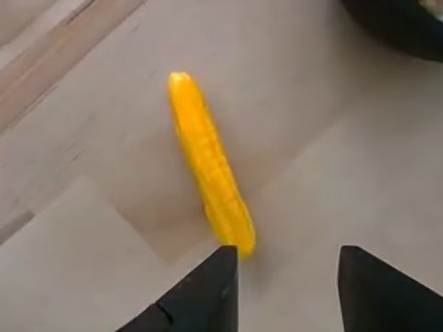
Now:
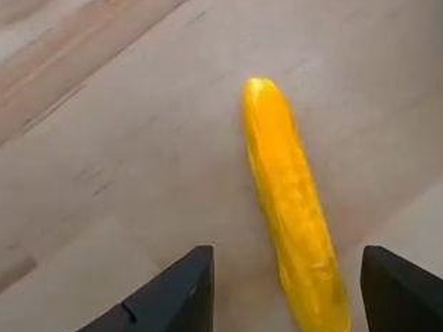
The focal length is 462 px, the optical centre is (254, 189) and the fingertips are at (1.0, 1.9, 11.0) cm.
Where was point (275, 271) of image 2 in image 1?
[202, 208]
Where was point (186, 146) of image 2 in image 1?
[132, 123]
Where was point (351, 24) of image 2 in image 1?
[242, 28]
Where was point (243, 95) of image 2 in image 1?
[168, 85]
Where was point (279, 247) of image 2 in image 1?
[200, 189]
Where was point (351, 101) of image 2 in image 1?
[246, 82]
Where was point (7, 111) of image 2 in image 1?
[3, 108]
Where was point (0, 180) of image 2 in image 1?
[3, 157]
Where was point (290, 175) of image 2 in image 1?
[202, 138]
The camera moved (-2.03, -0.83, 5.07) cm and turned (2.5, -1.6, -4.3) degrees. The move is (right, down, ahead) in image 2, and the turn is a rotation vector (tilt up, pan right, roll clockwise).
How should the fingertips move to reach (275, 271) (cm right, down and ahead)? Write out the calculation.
Same point in image 1: (202, 208)
Lens distortion: small
Without the rotation = (202, 208) rotated by (-2.5, 1.6, 4.3) degrees = (213, 225)
Shift in x = 213 - 275 = -62 px
Pixels from centre = 213 - 254 = -41 px
Depth = (focal length * move right - pixels from centre * move ahead) / shift = (462 * (-2.03) - (-41) * 5.07) / (-62) = (-937.86 - (-207.87)) / (-62) = -729.99 / (-62) = 11.8 cm
Right of the camera = (x - centre x) * depth / focal length = (275 - 254) * 11.8 / 462 = 0.5 cm
Down from the camera = (y - centre y) * depth / focal length = (271 - 189) * 11.8 / 462 = 2.1 cm
Offset = (right, down, depth) - fingertips = (0.5, 2.1, 11.8) - (1.0, 1.9, 11.0) = (-0.5, 0.2, 0.8) cm
Between the fingers? maybe
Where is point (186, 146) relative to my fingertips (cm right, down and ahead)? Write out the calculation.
Same point in image 1: (132, 123)
Lens distortion: small
Without the rotation = (132, 123) rotated by (-2.5, 1.6, 4.3) degrees = (151, 135)
Shift in x = 151 - 186 = -35 px
Pixels from centre = 151 - 254 = -103 px
Depth = (focal length * move right - pixels from centre * move ahead) / shift = (462 * (-2.03) - (-103) * 5.07) / (-35) = (-937.86 - (-522.21)) / (-35) = -415.65 / (-35) = 11.9 cm
Right of the camera = (x - centre x) * depth / focal length = (186 - 254) * 11.9 / 462 = -1.8 cm
Down from the camera = (y - centre y) * depth / focal length = (146 - 189) * 11.9 / 462 = -1.1 cm
Offset = (right, down, depth) - fingertips = (-1.8, -1.1, 11.9) - (1.0, 1.9, 11.0) = (-2.8, -3.0, 0.9) cm
Between the fingers? no
